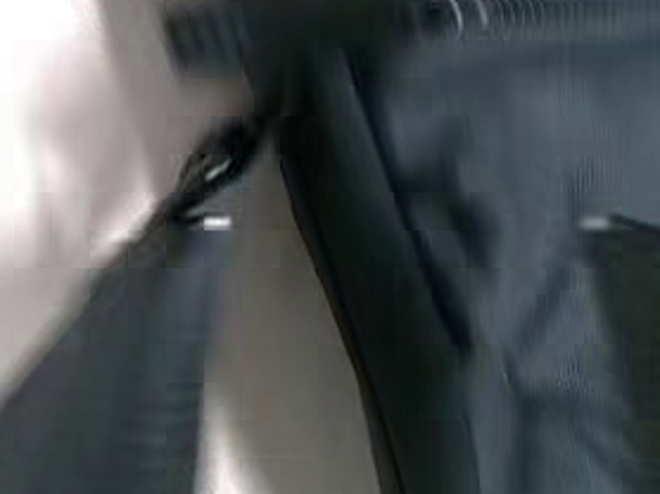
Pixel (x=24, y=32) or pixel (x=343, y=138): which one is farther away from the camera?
Pixel (x=24, y=32).
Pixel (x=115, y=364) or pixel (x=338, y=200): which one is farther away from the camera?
Pixel (x=338, y=200).
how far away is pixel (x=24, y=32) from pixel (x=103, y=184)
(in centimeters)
2.8 cm.
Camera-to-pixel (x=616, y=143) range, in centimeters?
14.5 cm.
